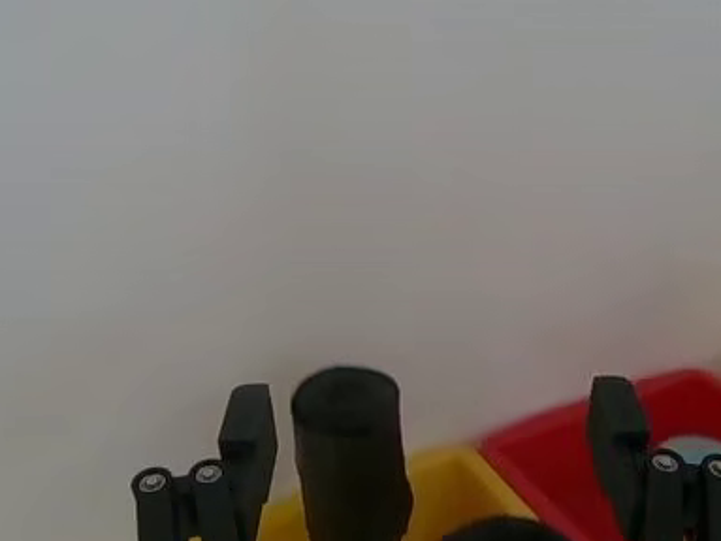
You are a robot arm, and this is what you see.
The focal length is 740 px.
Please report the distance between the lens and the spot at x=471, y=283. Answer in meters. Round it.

roughly 0.39 meters

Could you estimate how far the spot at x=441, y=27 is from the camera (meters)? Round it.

roughly 0.33 meters

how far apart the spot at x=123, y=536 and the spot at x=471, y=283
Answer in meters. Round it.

roughly 0.22 meters

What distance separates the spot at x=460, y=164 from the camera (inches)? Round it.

roughly 14 inches

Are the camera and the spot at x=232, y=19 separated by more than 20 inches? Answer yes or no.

no

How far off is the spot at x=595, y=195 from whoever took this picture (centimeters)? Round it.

roughly 41 centimeters

